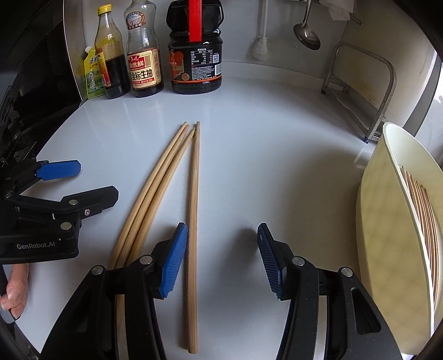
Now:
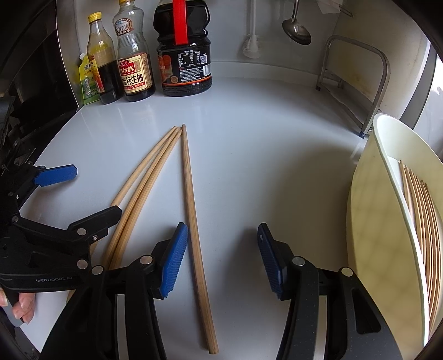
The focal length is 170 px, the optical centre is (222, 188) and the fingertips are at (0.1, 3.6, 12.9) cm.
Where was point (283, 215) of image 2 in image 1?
[294, 217]
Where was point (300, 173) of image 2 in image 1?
[309, 175]
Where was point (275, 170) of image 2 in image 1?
[285, 171]
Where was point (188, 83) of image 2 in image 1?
[199, 81]
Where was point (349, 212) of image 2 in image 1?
[359, 213]
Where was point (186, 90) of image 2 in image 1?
[196, 88]
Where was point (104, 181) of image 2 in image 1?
[108, 178]
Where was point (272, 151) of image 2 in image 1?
[282, 153]
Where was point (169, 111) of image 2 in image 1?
[177, 108]
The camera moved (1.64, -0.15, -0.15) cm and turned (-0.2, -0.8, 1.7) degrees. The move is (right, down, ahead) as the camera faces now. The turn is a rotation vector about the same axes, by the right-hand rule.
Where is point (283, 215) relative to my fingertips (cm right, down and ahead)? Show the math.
Same point in image 1: (294, 217)
Lens distortion: too large to triangulate
Estimated depth ≈ 13.6 cm
Right of the camera ≈ 5.1 cm
Down from the camera ≈ 2.3 cm
Offset = (right, down, depth) − fingertips = (5.1, 2.3, 13.6) − (0.1, 3.6, 12.9) = (5.0, -1.3, 0.7) cm
If I closed now, would that point be between the fingertips? maybe
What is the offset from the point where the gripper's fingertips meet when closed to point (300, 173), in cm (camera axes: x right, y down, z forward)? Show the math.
Same point in image 1: (309, 175)
Lens distortion: too large to triangulate
Estimated depth ≈ 16.4 cm
Right of the camera ≈ 8.1 cm
Down from the camera ≈ -1.6 cm
Offset = (right, down, depth) − fingertips = (8.1, -1.6, 16.4) − (0.1, 3.6, 12.9) = (8.0, -5.2, 3.5) cm
If I closed now, would that point be between the fingertips? no
